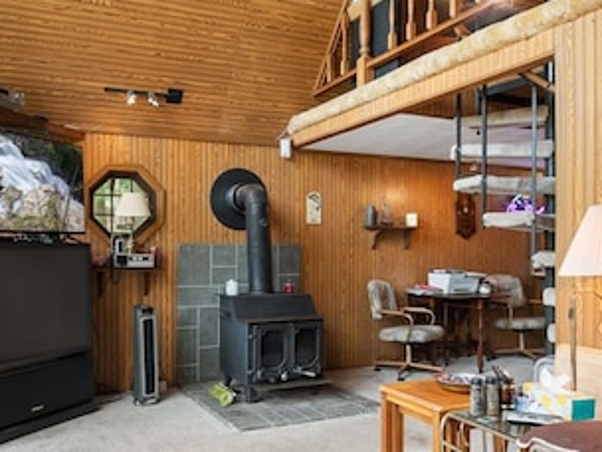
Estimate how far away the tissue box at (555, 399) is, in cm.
209.6
